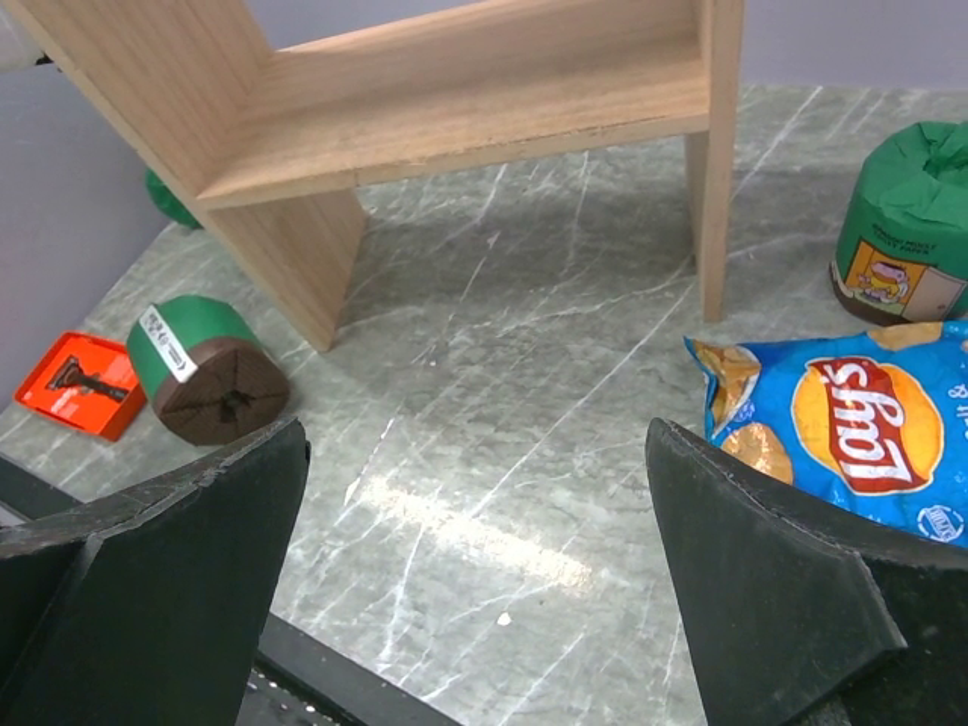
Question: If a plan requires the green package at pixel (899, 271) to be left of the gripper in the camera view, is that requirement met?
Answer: No.

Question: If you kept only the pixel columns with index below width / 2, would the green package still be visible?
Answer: No.

